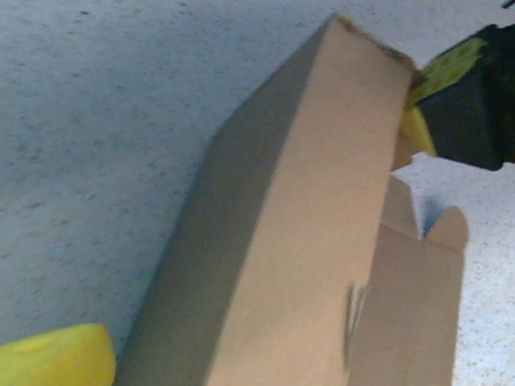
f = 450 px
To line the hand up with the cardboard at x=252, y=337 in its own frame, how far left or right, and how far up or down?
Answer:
left: 26 mm; down: 40 mm
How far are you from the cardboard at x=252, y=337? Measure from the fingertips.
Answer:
63 mm
